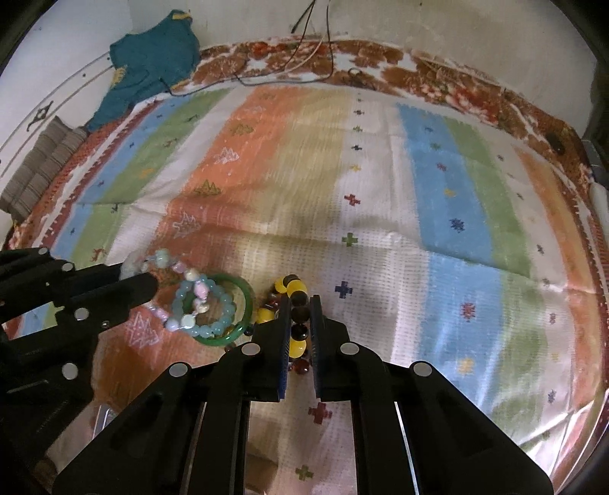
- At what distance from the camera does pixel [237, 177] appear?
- 29.6 centimeters
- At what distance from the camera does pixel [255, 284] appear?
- 22.4 centimeters
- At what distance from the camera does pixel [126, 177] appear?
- 31.3 centimeters
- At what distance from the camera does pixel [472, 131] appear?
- 38.5 centimeters
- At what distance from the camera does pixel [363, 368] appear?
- 6.9 centimeters
